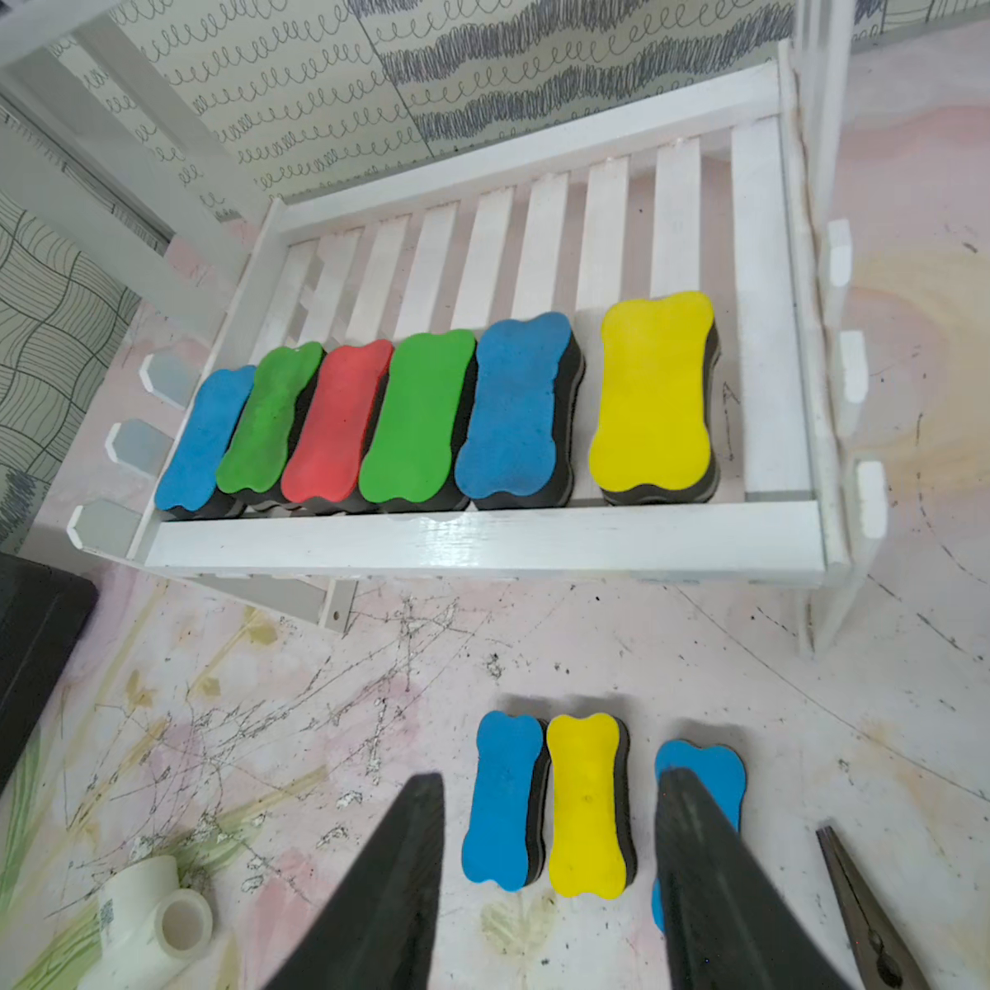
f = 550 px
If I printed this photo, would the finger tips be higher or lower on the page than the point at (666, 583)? Lower
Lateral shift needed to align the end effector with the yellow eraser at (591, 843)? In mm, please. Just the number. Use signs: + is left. -21
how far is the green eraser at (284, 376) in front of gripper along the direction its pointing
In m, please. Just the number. 0.179
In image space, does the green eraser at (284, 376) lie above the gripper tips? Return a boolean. True
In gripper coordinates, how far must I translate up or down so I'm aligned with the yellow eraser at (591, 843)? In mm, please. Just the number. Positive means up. -160
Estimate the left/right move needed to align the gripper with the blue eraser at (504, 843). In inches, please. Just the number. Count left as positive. 0.8
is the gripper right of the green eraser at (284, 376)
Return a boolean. True
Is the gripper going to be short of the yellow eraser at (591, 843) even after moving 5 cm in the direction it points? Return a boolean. True
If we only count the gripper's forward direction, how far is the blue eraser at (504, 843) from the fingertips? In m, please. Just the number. 0.102
